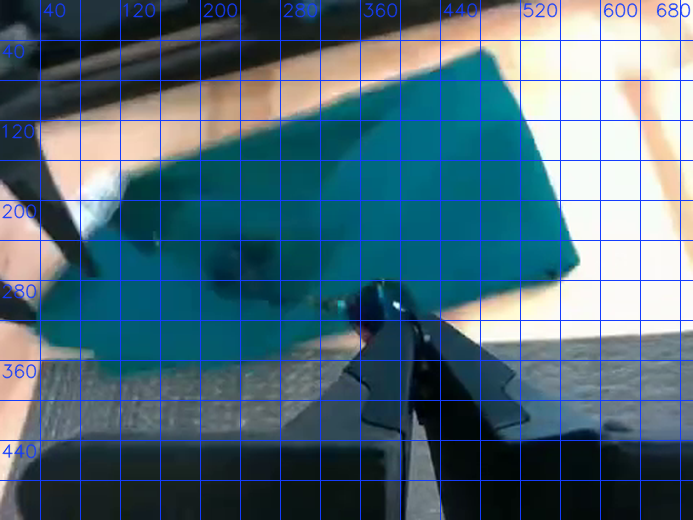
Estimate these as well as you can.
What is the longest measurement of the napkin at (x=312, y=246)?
11.1 inches.

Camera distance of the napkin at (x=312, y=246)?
9.5 inches.

